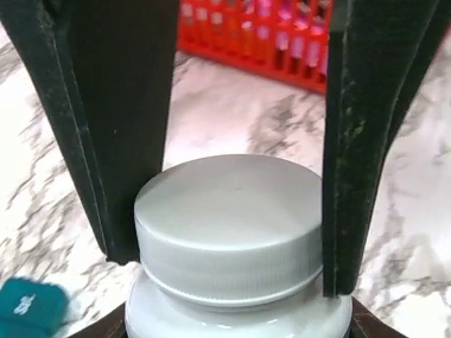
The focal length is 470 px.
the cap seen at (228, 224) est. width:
3.2 centimeters
